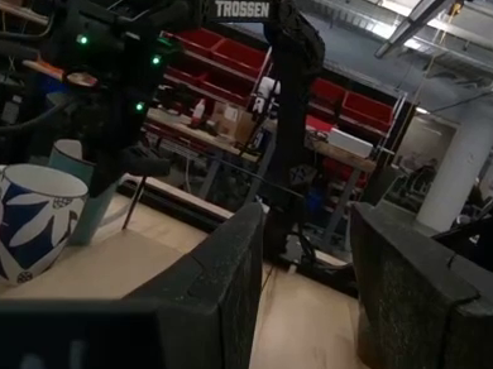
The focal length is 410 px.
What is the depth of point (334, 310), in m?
0.667
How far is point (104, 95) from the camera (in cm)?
45.3
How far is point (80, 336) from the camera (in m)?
0.035
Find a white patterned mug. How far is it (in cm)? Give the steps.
Location: (39, 192)
Endpoints: (33, 165), (39, 273)
Size in the image = √((39 - 33)² + (273 - 165)²) = 108 px
Physical size ≈ 11.5 cm
Distance = focal length · physical size / size in the image = 410 · 11.5 / 108 = 43.7 cm
